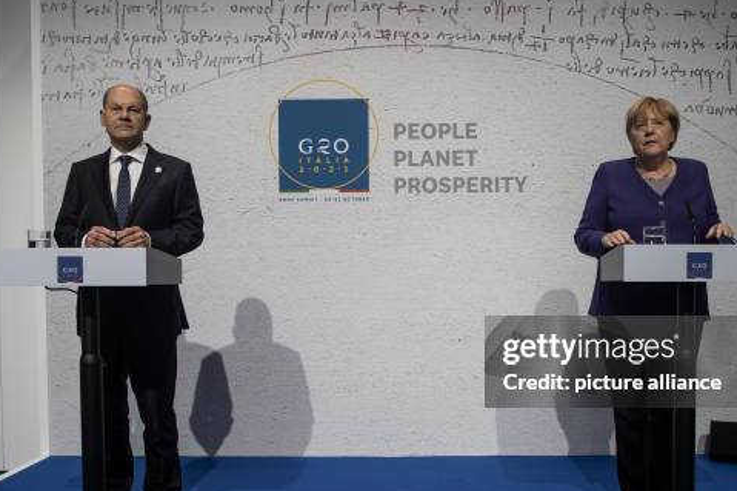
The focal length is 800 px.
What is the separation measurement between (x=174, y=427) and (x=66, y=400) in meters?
1.60

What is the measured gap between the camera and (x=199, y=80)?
460 cm

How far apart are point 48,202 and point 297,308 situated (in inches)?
60.8

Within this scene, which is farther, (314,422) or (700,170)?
(314,422)

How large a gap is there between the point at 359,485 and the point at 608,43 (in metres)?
2.78

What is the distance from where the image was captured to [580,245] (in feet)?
10.9

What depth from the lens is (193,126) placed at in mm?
4600

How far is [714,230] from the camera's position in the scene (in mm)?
2881

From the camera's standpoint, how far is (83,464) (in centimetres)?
278

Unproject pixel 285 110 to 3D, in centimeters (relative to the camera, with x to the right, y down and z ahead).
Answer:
(-47, -77, 457)

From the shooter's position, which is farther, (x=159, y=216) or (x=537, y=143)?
(x=537, y=143)

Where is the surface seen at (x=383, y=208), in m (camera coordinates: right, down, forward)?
(0.09, -0.21, 4.54)

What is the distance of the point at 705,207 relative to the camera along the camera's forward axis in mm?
3324

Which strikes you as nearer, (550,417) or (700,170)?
(700,170)

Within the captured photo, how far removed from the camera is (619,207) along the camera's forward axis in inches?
132

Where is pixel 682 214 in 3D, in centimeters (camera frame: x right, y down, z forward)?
(131, -13, 328)

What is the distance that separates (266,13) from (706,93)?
2.54 meters

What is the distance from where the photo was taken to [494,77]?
4.52 meters

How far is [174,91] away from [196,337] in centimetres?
141

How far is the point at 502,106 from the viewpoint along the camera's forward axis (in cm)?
452

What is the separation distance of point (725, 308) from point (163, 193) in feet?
10.3
